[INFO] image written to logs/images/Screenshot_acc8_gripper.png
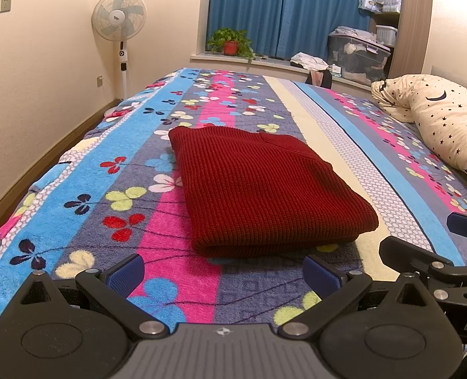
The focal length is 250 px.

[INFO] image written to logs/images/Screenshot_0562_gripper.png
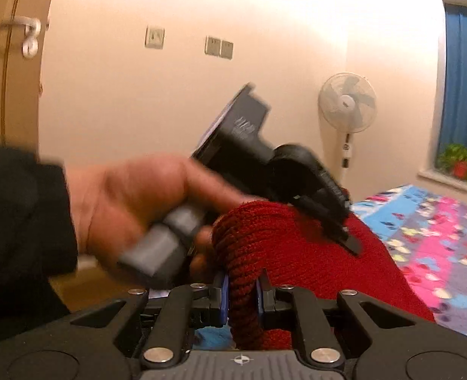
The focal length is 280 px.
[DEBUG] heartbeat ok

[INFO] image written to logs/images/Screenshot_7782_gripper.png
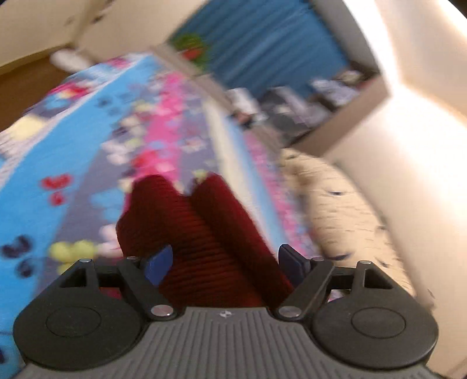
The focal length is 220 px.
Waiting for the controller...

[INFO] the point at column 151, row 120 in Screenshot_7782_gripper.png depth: 0.67 m
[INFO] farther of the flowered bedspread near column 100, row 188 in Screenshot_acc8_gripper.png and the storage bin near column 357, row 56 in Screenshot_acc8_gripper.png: the storage bin
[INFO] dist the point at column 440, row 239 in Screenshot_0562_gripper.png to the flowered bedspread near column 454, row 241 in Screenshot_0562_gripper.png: 0.07 m
